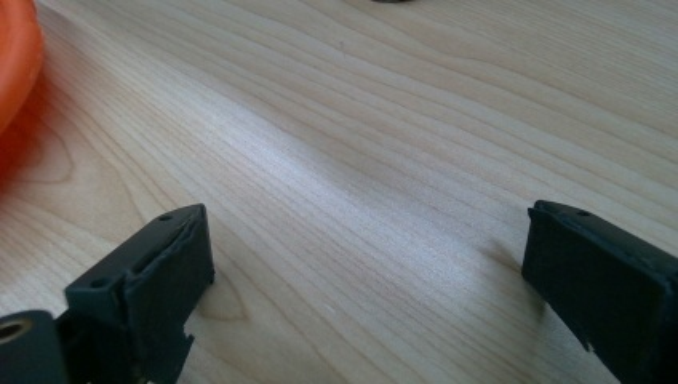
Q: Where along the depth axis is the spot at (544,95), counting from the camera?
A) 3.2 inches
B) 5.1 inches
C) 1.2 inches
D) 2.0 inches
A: B
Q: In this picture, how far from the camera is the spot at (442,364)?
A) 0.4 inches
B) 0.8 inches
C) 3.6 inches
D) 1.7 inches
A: C
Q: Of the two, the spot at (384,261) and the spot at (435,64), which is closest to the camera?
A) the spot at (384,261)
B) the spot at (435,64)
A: A
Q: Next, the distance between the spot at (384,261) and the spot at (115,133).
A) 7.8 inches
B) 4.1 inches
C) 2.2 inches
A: B
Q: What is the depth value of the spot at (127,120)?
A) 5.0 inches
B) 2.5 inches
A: A
